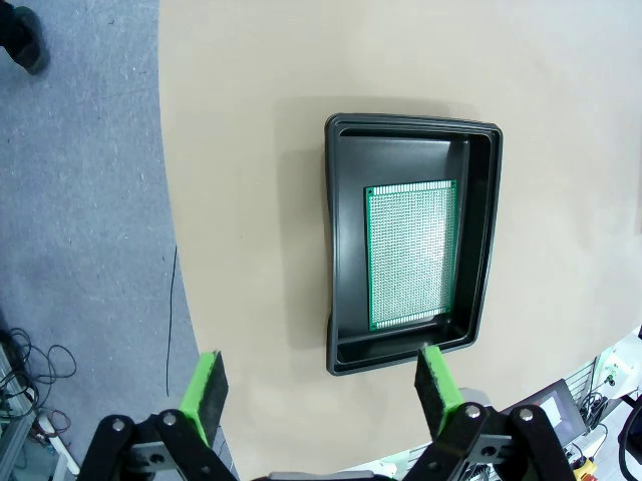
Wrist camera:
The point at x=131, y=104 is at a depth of 37 in.
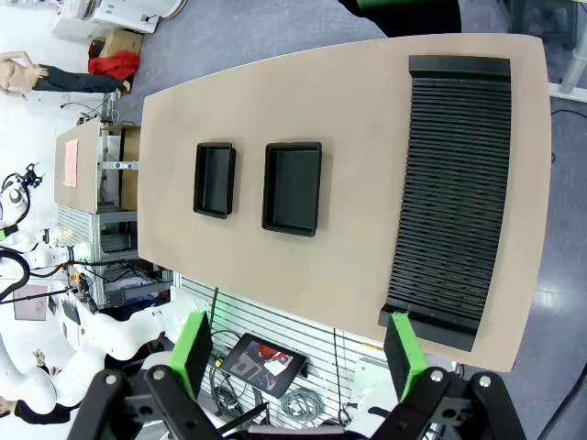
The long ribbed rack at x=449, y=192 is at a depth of 20 in.
